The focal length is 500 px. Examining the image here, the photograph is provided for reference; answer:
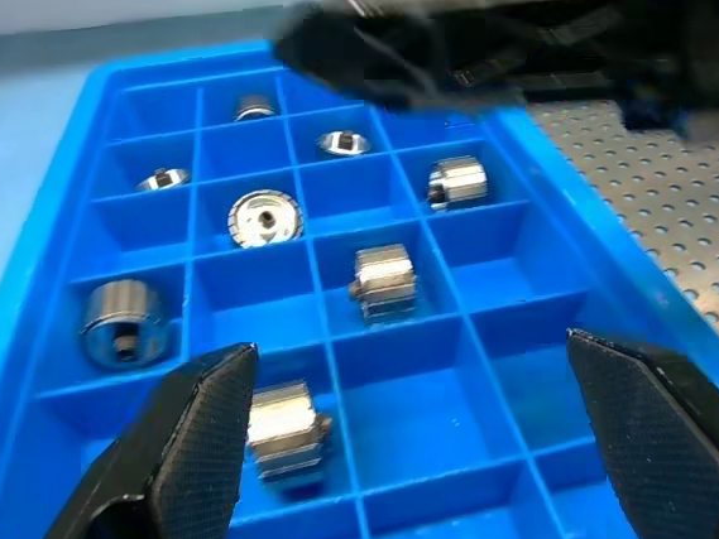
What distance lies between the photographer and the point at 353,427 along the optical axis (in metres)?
0.192

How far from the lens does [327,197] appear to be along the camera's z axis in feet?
0.889

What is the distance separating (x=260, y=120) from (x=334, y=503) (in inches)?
8.39

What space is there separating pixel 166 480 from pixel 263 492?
12.7 centimetres

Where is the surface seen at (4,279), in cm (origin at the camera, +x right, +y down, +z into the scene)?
(-13.2, 0.4, 18.4)

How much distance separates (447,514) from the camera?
16.1 centimetres

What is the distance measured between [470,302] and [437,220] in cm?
4.2

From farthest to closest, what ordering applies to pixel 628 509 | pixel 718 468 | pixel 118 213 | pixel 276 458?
1. pixel 118 213
2. pixel 276 458
3. pixel 628 509
4. pixel 718 468

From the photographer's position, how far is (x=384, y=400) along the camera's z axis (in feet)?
0.653

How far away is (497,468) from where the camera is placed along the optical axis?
145 millimetres

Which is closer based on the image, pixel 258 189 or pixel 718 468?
pixel 718 468

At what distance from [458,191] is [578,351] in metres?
0.161

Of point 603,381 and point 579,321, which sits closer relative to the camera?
point 603,381

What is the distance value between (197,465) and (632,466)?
69 millimetres

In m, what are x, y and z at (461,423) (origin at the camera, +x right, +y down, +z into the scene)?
(0.040, 0.060, 0.190)

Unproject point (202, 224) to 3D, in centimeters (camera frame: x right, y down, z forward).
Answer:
(-7.6, -2.2, 24.1)

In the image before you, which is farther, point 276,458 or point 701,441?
point 276,458

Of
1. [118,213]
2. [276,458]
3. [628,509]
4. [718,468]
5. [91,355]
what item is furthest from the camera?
[118,213]

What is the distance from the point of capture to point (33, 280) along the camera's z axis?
18.3cm

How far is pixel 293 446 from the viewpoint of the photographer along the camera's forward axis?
16.0 centimetres

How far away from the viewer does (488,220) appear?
0.759ft

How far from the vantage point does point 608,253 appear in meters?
0.177

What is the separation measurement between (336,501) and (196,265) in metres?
0.118
